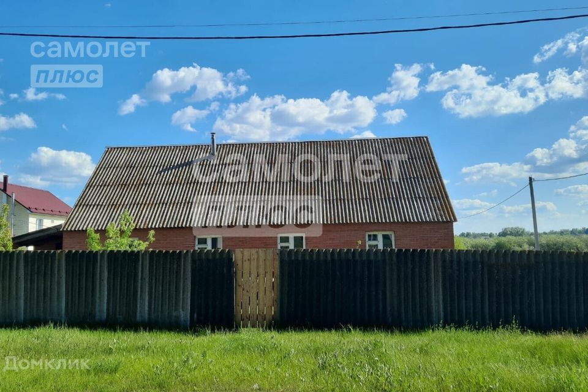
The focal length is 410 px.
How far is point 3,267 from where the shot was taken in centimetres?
868

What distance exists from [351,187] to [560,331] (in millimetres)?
9371

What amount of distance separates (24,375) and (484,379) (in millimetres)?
5551

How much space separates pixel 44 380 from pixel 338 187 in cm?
1243

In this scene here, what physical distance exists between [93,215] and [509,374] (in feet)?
49.4

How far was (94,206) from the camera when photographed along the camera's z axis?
53.5 ft

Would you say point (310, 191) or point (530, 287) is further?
point (310, 191)

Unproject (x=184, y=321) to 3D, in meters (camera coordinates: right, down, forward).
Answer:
(-2.16, 2.48, 8.14)

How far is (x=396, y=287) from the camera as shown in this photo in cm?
797

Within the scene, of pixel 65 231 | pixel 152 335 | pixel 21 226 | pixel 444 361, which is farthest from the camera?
pixel 21 226

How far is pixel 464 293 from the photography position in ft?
25.8

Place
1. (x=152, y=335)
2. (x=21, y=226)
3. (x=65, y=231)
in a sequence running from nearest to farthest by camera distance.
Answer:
1. (x=152, y=335)
2. (x=65, y=231)
3. (x=21, y=226)

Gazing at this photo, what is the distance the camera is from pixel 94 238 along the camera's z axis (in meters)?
10.8

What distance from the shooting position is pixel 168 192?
16656 mm

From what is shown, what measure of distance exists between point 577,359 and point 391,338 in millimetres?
2597

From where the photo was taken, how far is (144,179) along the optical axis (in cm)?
1756

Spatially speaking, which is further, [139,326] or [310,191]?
[310,191]

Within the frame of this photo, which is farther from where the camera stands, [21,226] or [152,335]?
[21,226]

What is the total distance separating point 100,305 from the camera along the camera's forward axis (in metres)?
8.39

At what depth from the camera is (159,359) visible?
5695 mm

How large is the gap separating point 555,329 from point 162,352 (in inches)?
275

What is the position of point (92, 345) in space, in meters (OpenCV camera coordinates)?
(-3.19, 2.37, 6.56)

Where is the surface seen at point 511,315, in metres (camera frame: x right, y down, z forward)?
(4.09, 2.24, 7.77)
